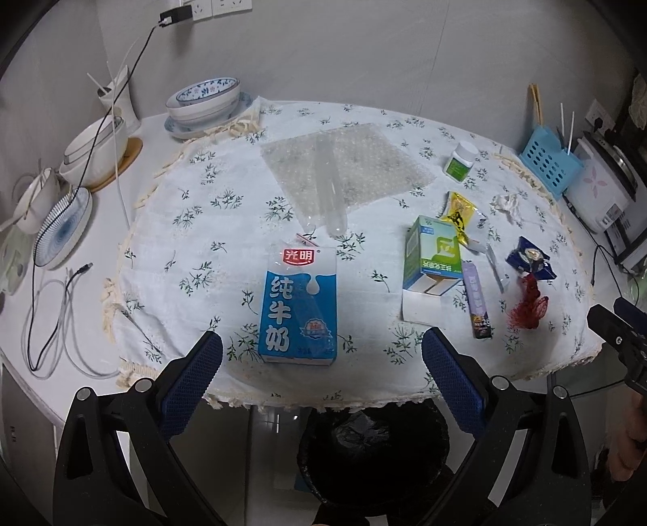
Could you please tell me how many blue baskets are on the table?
There is one blue basket.
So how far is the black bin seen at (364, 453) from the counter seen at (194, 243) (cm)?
64.9
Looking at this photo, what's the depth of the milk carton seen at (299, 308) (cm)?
21.0
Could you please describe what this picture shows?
Two black robot grippers face a table with a white leaf-patterned cloth, holding a carton, a small box, wrappers and other packaging, with dishes to the left and a bin below.
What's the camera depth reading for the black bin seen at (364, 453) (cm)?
52.6
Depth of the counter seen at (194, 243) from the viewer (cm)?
28.2
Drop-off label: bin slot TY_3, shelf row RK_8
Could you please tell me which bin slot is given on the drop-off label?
TY_3
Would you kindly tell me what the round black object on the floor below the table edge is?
A trash bin.
